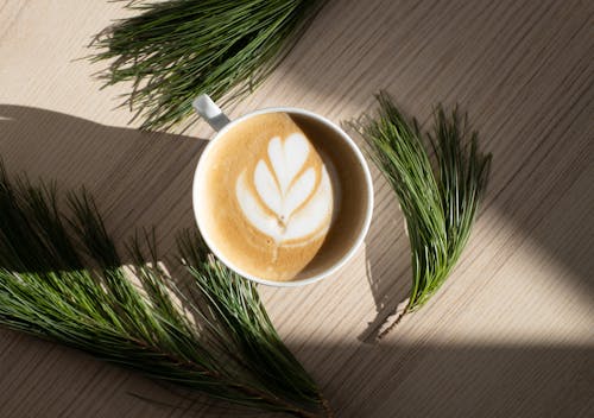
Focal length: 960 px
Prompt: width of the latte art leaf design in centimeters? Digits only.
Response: 4.8

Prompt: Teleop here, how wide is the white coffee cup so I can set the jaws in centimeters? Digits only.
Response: 8.7

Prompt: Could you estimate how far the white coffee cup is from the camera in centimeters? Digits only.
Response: 48.2

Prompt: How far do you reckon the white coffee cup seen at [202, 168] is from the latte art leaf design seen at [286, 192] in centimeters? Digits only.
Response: 4.5

